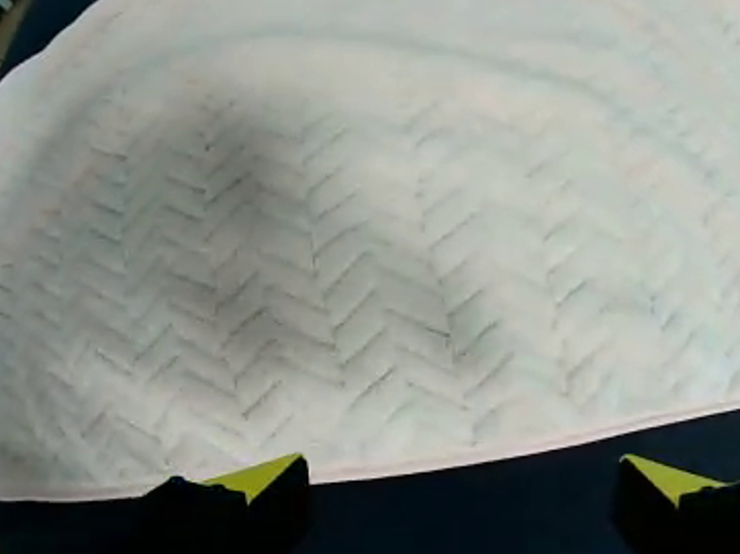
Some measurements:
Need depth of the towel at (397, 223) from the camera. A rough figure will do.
195 mm or so.
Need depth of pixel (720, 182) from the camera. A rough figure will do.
186 mm or so.
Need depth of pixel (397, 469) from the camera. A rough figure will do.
175 mm or so.
